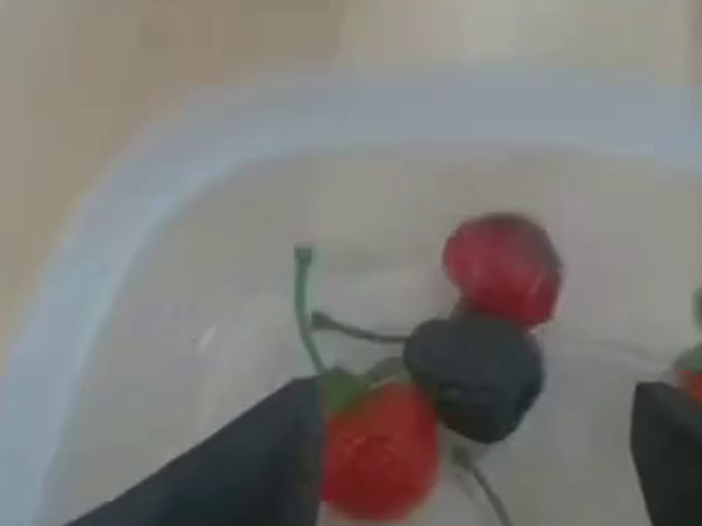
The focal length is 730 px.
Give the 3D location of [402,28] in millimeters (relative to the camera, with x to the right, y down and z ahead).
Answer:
(14, -60, 191)

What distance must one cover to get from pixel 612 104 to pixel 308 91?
7.6cm

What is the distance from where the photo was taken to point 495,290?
0.444 ft

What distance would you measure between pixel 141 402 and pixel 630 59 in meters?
0.146

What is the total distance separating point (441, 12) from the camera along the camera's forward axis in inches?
7.61

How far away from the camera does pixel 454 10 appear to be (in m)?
0.194

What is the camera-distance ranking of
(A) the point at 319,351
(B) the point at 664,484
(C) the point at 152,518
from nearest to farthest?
1. (C) the point at 152,518
2. (B) the point at 664,484
3. (A) the point at 319,351

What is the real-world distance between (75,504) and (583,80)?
15.2cm

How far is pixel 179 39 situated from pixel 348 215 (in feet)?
0.209

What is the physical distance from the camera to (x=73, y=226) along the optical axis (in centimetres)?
16.5

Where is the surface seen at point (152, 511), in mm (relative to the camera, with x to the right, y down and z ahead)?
(-18, 23, 67)

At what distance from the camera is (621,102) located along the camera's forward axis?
181mm

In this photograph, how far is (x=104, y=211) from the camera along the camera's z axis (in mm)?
166

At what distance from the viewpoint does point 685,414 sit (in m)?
0.088

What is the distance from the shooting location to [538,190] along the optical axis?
6.68 inches

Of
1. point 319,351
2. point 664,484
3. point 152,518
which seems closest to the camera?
point 152,518

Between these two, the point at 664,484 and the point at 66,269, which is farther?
the point at 66,269

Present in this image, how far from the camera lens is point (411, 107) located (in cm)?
18.1

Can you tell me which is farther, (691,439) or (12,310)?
(12,310)

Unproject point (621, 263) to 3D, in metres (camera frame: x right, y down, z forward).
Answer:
(0.062, 0.000, 0.164)

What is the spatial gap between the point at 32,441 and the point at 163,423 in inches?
1.00

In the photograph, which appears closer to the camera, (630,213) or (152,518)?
(152,518)

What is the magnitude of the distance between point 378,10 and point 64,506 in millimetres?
138
